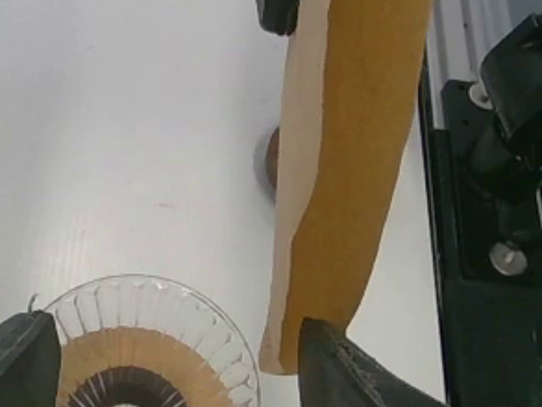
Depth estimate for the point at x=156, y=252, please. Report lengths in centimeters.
approx. 52.7 centimetres
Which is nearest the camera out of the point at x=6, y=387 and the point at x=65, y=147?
the point at x=6, y=387
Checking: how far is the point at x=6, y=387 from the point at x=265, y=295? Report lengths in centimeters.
approx. 42.0 centimetres
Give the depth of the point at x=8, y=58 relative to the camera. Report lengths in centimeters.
approx. 59.2 centimetres
